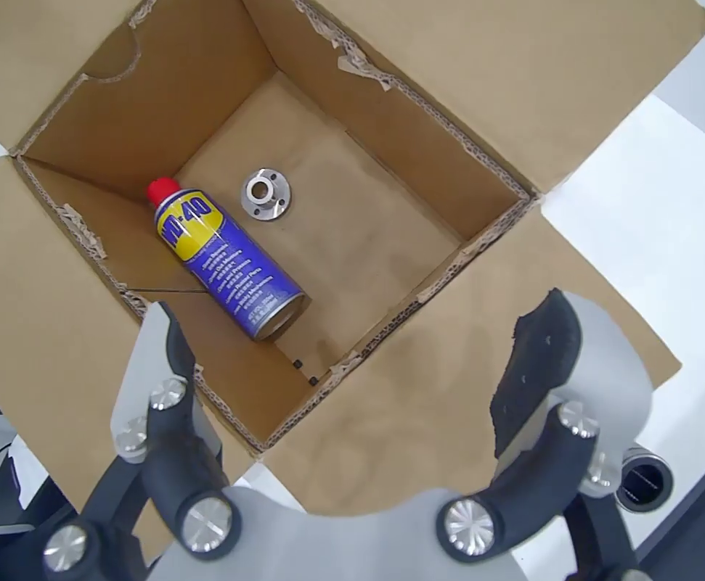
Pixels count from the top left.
[request] What is the depth separation between the point at (43, 253) and the small round metal flange located at (266, 196), the farther of the two? A rough figure will do. Tell me briefly.
[reply] Around 14cm deeper.
[request] How far from the camera would you say the point at (165, 67) is? A rough figure will do. Tell me briefly.
[reply] Looks like 29cm.
[request] How far away does the red cap located at (162, 190) sit from the point where this was shot? A rough figure will do. Tell me briefly.
[reply] Maybe 35cm.
[request] Can you estimate how far the small round metal flange located at (266, 196) is from the red cap located at (162, 190)? A rough figure will do. Tell me briefly.
[reply] Roughly 10cm.
[request] Can you tell me which is farther away, the point at (221, 56) or the point at (193, 464)? Answer in a sentence.
[reply] The point at (221, 56) is the more distant one.
[request] How far does the camera sit from the point at (635, 253)? A rough figure will do. Answer in a sentence.
[reply] The depth is 33cm.
[request] How far back from the lens is the point at (666, 341)? A rough figure will do. Tell me briefly.
[reply] 33cm, roughly.
